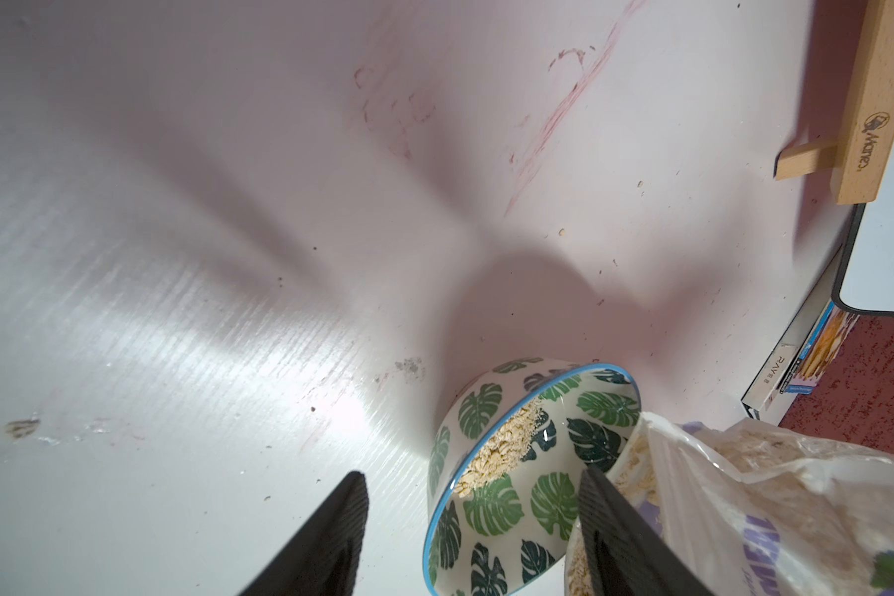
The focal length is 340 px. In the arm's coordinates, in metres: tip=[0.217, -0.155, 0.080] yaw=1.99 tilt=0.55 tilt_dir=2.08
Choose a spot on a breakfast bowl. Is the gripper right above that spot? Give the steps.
Breakfast bowl: pixel (477, 413)
Where the gripper would land: (392, 359)
Gap right in the picture ≈ 0.020 m
Gap up in the picture ≈ -0.009 m
Picture right, in the arm's axes = (cos(yaw), sin(yaw)) = (cos(1.99), sin(1.99)) = (-0.407, 0.913)
Picture up, in the arm's axes = (-sin(yaw), cos(yaw)) = (-0.913, -0.407)
Move = gap right · picture right + gap up · picture up = 0.020 · (-0.407, 0.913) + (-0.009) · (-0.913, -0.407) = (0.000, 0.022) m
Target = tip + move = (0.217, -0.155) + (0.000, 0.022) = (0.217, -0.133) m
Distance to move = √(0.000² + 0.022²) = 0.022 m
Lined up (within 0.02 m)? 0.022 ≥ 0.02, so no
